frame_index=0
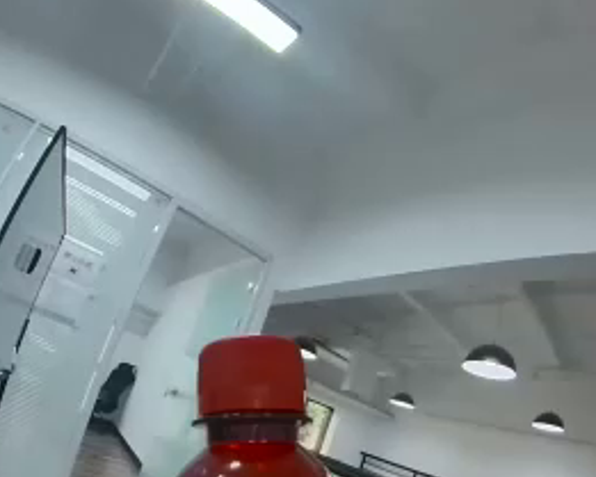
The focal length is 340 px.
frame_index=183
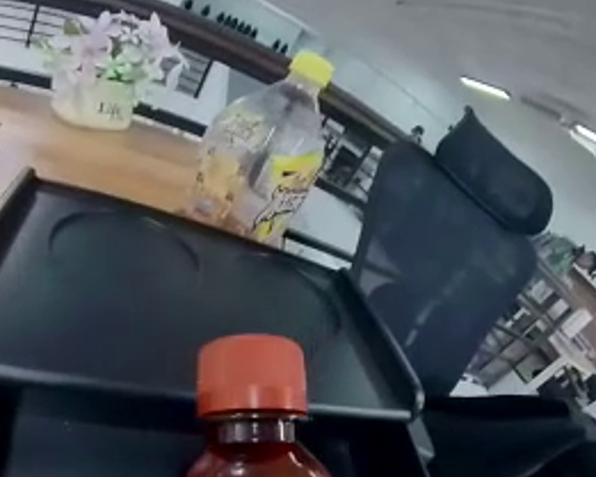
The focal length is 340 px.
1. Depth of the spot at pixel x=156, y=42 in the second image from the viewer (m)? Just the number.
0.49
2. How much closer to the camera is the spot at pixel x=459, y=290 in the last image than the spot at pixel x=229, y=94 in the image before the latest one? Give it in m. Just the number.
2.30
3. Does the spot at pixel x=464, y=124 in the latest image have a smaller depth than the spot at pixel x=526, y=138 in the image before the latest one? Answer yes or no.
yes
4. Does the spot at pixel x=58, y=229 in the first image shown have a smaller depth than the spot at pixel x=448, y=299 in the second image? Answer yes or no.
no
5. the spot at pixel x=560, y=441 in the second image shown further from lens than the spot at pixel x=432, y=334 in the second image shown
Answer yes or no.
no
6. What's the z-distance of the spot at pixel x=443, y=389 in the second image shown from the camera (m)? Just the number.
0.82
